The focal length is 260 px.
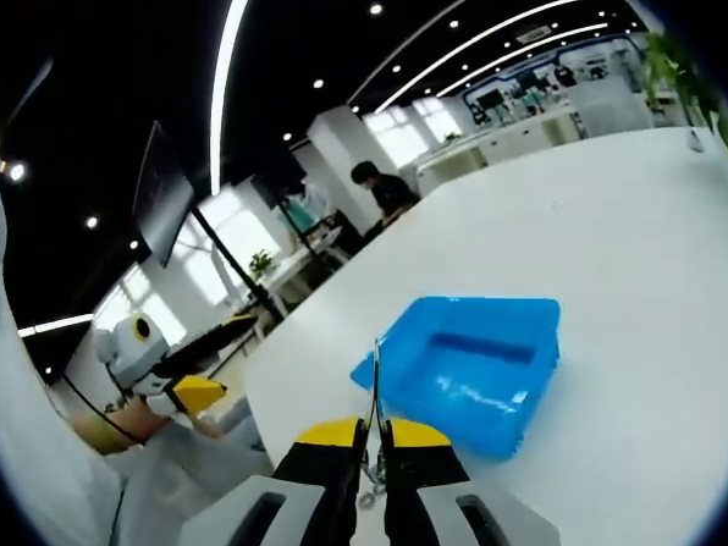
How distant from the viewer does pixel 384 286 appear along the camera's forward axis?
532 mm

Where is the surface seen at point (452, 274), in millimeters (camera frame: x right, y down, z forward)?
(144, 1, 403)

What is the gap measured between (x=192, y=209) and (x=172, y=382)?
0.889m

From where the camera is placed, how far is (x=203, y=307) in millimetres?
3550

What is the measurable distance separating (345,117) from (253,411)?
4.364 meters

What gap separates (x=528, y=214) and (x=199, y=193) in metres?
4.650

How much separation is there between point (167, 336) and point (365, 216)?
12.971 ft

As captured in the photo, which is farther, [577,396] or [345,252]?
[345,252]

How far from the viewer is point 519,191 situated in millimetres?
526

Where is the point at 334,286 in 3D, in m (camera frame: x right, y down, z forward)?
(-0.090, 0.040, 0.770)

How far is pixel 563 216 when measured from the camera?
32.3 centimetres

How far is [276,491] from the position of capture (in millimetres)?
44

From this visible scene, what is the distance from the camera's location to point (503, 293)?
0.925 feet

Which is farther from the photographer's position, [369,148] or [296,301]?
[369,148]

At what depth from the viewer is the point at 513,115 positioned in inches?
150.61

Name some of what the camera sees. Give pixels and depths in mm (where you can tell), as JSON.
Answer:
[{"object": "tweezers", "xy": [378, 390]}, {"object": "blue container", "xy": [470, 358], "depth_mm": 228}]

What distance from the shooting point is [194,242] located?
3.572m

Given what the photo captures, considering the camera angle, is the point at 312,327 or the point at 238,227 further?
the point at 238,227
